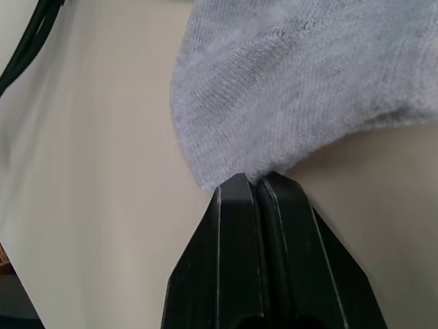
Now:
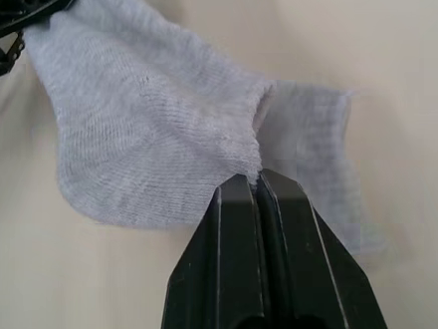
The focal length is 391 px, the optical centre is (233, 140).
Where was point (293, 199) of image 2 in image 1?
on the gripper
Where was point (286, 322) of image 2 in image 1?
on the gripper
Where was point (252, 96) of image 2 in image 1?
moved
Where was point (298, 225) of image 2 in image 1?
on the gripper
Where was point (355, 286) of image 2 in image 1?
on the gripper
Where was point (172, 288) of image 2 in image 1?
on the gripper
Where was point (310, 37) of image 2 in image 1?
out of view
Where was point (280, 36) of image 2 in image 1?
out of view
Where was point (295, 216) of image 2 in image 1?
on the gripper
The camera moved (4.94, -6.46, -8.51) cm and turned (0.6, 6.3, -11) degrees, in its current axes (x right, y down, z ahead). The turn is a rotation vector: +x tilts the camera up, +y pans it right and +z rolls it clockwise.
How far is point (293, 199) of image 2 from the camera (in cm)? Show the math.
Same point in image 1: it moves with the camera, so can't triangulate
Estimated depth ≈ 7.4 cm
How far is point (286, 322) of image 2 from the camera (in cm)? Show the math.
Same point in image 1: it moves with the camera, so can't triangulate
Estimated depth ≈ 5.7 cm
